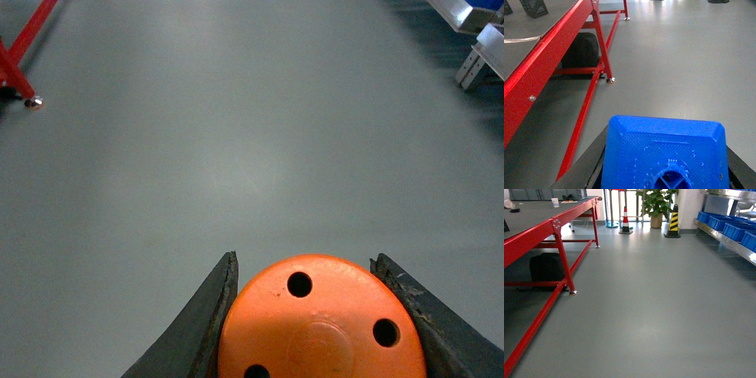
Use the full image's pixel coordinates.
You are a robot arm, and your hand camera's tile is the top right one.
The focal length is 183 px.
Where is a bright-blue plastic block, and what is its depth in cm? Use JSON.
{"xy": [663, 153], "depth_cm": 6.1}
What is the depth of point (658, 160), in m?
0.060
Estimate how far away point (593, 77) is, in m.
1.540
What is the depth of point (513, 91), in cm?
48.4
